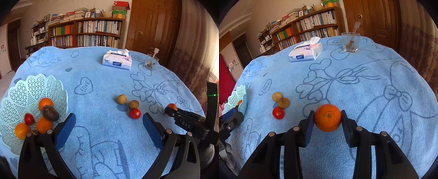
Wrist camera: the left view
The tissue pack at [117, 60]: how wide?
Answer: about 12.8 centimeters
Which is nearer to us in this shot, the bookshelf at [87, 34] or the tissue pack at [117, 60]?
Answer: the tissue pack
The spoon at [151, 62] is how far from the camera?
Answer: about 39.3 centimeters
